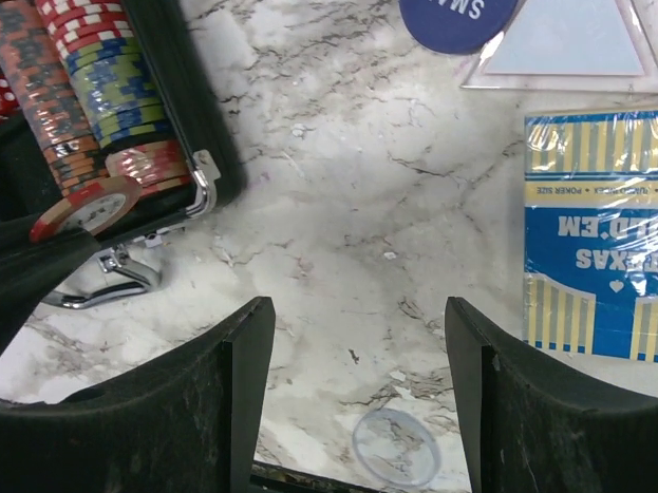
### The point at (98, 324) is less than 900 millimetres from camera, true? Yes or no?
yes

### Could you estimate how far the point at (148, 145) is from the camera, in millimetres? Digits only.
217

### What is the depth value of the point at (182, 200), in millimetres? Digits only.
222

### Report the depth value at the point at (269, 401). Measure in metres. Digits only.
0.296

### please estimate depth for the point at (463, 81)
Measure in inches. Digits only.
7.0

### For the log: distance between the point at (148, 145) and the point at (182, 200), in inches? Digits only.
1.1

